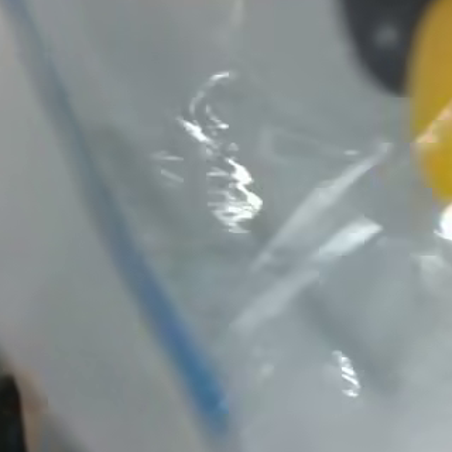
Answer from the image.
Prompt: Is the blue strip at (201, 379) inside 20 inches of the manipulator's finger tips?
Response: yes

